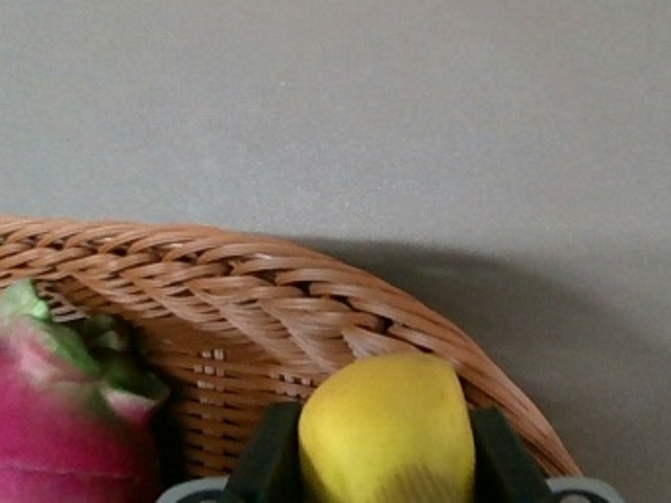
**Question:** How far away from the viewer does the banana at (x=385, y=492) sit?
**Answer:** Around 12.5 cm

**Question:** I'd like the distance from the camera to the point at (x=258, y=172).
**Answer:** Around 28.0 cm

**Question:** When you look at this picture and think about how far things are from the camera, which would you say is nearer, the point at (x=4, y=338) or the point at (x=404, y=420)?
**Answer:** The point at (x=404, y=420)

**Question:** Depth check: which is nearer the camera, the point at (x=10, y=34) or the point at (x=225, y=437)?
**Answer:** The point at (x=225, y=437)

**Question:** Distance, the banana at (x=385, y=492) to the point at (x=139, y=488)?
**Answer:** Around 13.0 cm

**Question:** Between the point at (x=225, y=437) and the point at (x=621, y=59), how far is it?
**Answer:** Around 18.1 cm

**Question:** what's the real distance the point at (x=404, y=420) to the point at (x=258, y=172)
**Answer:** Around 16.4 cm

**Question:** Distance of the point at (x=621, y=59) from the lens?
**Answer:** Around 21.8 cm

